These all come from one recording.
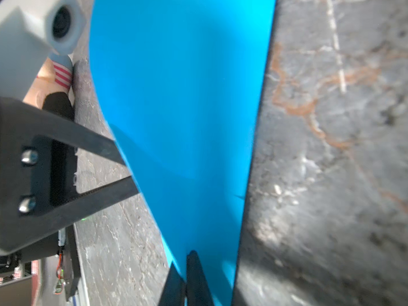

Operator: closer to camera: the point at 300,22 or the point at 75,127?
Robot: the point at 300,22
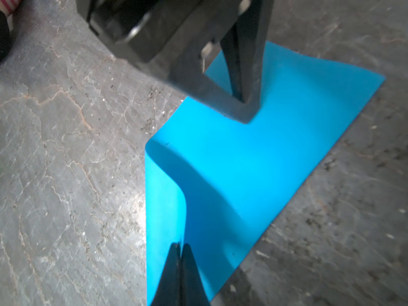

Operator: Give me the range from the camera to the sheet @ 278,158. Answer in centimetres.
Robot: around 11.3 centimetres
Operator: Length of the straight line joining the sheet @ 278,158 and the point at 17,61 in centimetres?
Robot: around 36.4 centimetres
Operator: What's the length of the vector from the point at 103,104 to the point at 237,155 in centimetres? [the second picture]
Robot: around 13.8 centimetres
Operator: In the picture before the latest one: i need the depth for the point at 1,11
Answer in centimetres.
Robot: around 8.5 centimetres
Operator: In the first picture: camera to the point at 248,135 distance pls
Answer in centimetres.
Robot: around 8.3 centimetres
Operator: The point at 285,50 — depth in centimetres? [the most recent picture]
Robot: around 13.0 centimetres
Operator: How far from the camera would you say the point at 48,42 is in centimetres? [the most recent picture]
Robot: around 20.9 centimetres
